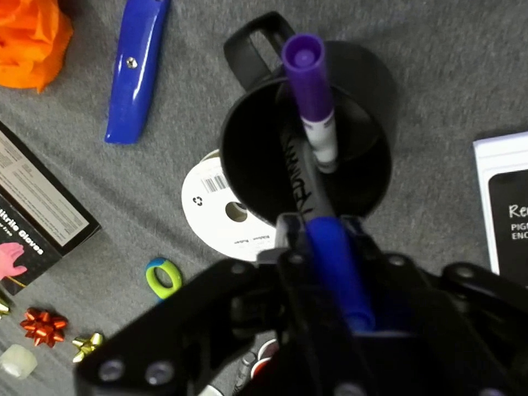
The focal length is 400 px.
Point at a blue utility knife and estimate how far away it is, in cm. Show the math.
Position in the image: (136, 88)
Endpoints: (114, 67), (155, 74)
Size in pixels = sqrt((155 - 114)**2 + (74 - 67)**2) = 42 px
Real size ~ 3.3 cm
Depth = focal length * real size / size in pixels = 400 * 3.3 / 42 = 31.4 cm
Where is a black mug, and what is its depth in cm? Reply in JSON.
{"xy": [253, 144], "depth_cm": 22.4}
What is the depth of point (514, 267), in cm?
27.0
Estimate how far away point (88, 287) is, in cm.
50.8
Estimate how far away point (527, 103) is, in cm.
23.1
